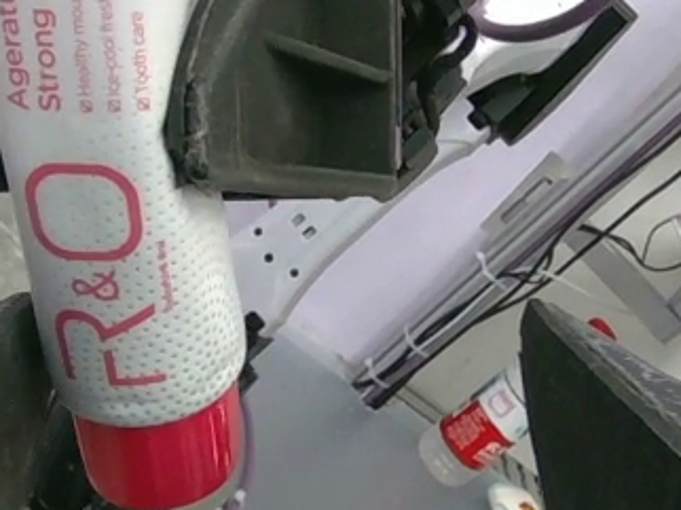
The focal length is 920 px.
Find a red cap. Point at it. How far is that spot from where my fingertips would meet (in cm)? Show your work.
Where the fingertips would meet: at (283, 316), depth ≈ 14.9 cm
Red cap: at (157, 466), depth ≈ 13.8 cm
Forward = object depth − fingertip depth = 13.8 − 14.9 = -1.1 cm
Right of the fingertips ≈ -1.9 cm
Down from the fingertips ≈ 2.1 cm
Straight-line distance = √(forward² + right² + down²) = √((-1.1)² + (-1.9)² + 2.1²) = 3.0 cm
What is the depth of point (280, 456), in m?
0.761
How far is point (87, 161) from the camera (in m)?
0.114
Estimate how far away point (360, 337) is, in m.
0.956
